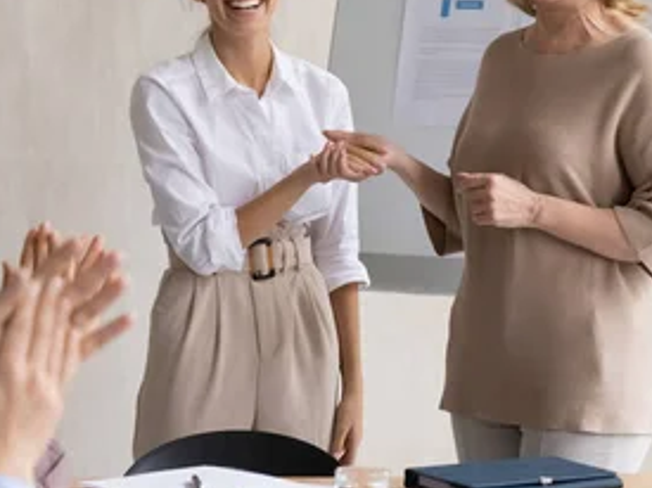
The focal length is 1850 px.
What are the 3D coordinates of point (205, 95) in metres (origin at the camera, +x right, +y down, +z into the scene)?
(-0.26, -0.32, 4.00)

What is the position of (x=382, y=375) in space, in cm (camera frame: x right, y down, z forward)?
(18, 40, 571)

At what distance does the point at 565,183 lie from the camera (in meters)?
3.49

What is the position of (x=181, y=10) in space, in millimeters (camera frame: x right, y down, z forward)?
(-439, -709, 5647)

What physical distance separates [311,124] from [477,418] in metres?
0.86

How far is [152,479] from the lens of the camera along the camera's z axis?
3.08m

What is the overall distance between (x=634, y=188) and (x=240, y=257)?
2.77ft

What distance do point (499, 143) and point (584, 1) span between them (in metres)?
0.32

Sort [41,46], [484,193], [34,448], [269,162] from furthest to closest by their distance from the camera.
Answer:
[41,46] > [269,162] > [484,193] > [34,448]

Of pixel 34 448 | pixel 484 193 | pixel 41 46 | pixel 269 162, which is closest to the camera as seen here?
pixel 34 448

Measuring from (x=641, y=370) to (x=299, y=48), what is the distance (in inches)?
96.2

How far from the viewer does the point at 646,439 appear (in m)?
3.55

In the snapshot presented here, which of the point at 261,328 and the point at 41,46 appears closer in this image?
the point at 261,328

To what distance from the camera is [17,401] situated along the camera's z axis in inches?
72.4

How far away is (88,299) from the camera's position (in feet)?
6.73

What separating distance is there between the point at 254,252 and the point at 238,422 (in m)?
0.36

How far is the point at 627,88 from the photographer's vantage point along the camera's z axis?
11.3ft

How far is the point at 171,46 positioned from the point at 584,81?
236 centimetres

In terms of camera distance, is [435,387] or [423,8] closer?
[423,8]

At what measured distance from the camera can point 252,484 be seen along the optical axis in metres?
3.03

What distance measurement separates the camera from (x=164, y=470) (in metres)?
3.33

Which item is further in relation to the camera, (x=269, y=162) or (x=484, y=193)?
(x=269, y=162)

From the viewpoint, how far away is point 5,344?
186 centimetres
